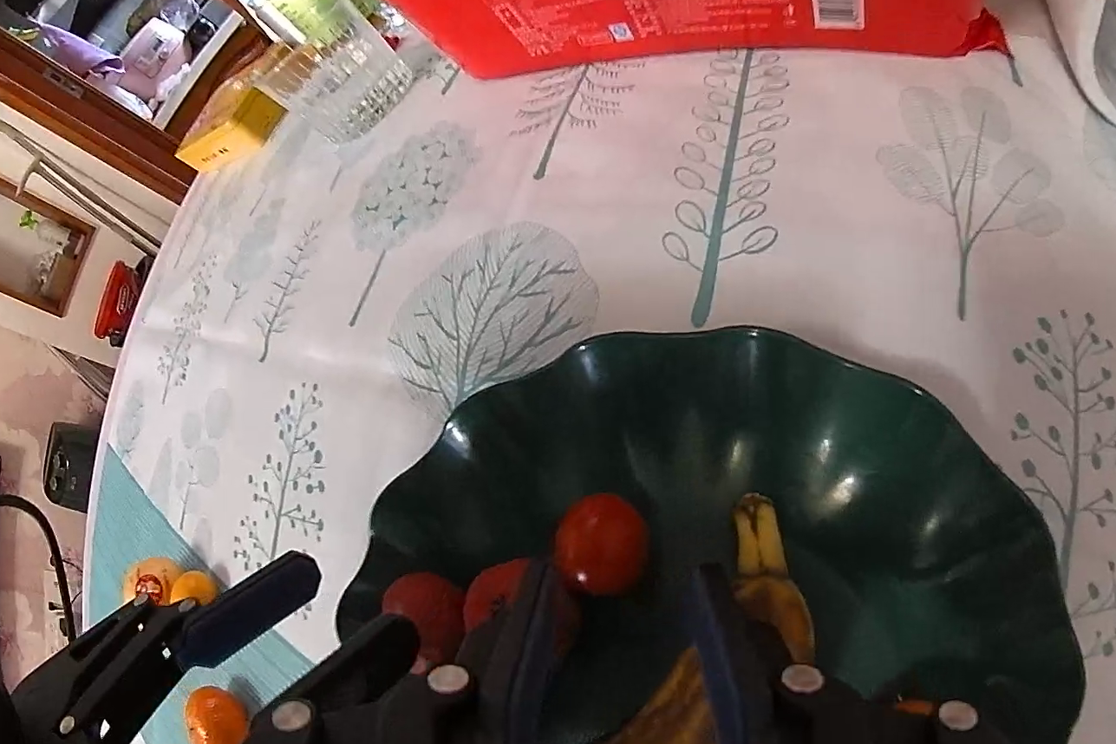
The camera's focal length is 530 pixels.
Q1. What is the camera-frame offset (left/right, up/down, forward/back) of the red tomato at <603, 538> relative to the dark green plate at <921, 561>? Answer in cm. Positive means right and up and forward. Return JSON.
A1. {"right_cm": -8.6, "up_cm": 0.6, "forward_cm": 2.0}

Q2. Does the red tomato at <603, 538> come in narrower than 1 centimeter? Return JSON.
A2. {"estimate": false}

